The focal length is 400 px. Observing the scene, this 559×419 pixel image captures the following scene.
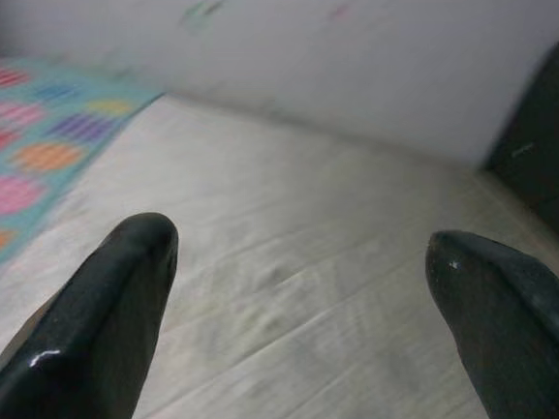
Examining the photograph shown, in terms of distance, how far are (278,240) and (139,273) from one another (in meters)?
0.710

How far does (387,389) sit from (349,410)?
2.97 inches

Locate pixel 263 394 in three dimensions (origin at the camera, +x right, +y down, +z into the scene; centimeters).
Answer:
(-2.1, 23.3, 49.1)

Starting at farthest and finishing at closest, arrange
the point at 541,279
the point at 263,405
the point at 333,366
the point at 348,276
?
the point at 348,276 > the point at 333,366 > the point at 263,405 > the point at 541,279

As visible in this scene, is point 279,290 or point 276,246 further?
point 276,246

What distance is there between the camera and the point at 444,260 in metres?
0.092

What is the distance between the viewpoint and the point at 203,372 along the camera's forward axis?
19.55 inches

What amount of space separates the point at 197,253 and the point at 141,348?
0.623 metres

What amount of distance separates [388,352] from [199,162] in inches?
24.43

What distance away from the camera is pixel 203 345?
0.530m

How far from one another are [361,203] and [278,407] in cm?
62.8

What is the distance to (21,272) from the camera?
561 mm

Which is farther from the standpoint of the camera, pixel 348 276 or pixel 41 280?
pixel 348 276

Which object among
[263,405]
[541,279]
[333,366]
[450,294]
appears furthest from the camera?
[333,366]

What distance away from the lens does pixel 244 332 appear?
0.567m

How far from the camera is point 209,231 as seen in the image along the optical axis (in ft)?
2.460

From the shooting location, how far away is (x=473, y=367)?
0.081 metres

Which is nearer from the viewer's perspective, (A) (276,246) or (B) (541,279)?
(B) (541,279)

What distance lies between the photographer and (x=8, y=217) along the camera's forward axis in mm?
652

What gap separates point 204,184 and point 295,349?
0.460m

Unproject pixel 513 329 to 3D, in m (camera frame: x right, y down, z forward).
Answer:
(0.040, 0.021, 0.067)

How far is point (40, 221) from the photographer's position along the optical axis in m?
0.661

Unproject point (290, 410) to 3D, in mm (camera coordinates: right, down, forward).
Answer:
(13, 250, 482)
